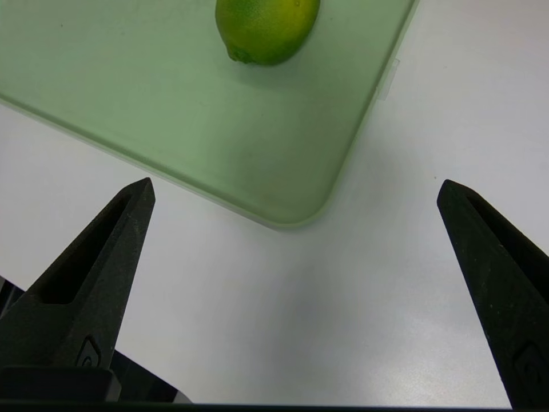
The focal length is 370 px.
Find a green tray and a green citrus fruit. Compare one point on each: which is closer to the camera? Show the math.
Green tray: pixel (115, 67), depth ≈ 31.4 cm
Green citrus fruit: pixel (266, 26), depth ≈ 22.7 cm
Compare the depths: 22.7 < 31.4
Closer: green citrus fruit
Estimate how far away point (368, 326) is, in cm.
24.5
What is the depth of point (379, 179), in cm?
25.3
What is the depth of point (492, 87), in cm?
24.1
